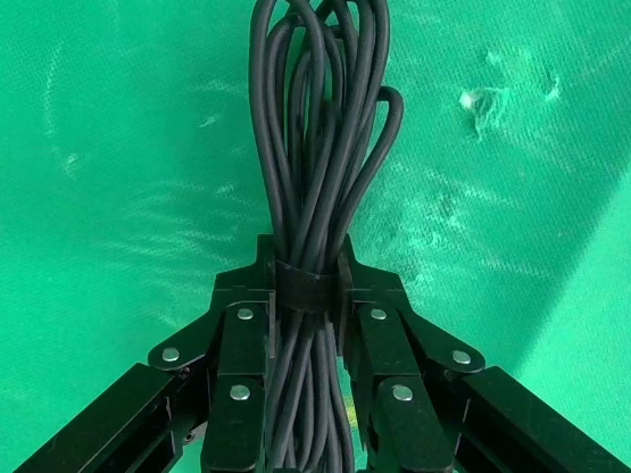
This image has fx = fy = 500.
What's farther from the viewpoint: the surface at (350, 192) or the surface at (259, 423)?
[1] the surface at (350, 192) [2] the surface at (259, 423)
Answer:
[1] the surface at (350, 192)
Is the surface at (479, 43) less than 10cm from the camera?
[1] Yes [2] No
Answer:
[2] No
Could you tell me how far apart the surface at (376, 380) and the surface at (259, 423) really are?
[1] 0.7cm [2] 1.3cm [3] 5.1cm [4] 2.6cm
Answer:
[4] 2.6cm
Which of the surface at (468, 387) and the surface at (64, 363) is the camera farther from?
[1] the surface at (64, 363) [2] the surface at (468, 387)
Answer:
[1] the surface at (64, 363)
What's the range from the camera to the surface at (628, 193)?
[1] 17.6cm [2] 8.8cm [3] 4.4cm
Answer:
[1] 17.6cm
What's the z-distance of the surface at (376, 380) from the camera?
[1] 9.9cm [2] 2.7cm [3] 5.1cm [4] 1.4cm
Answer:
[1] 9.9cm
How far from the surface at (350, 192) is the surface at (628, 193)?
[1] 10.0cm [2] 5.2cm [3] 1.4cm [4] 2.6cm
Answer:
[1] 10.0cm
